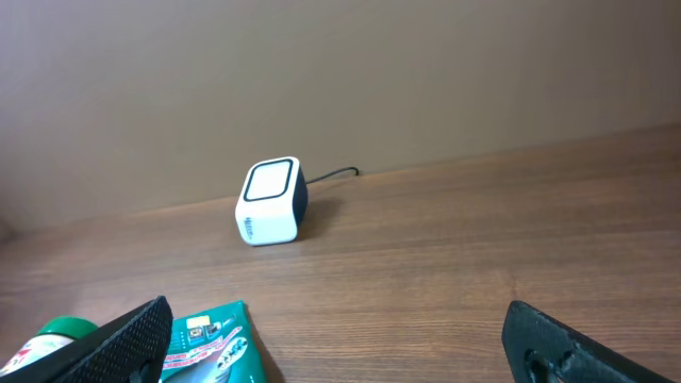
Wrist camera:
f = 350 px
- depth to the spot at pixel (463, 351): 11 in
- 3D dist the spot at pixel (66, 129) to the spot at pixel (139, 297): 18 in
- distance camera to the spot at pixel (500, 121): 22 in
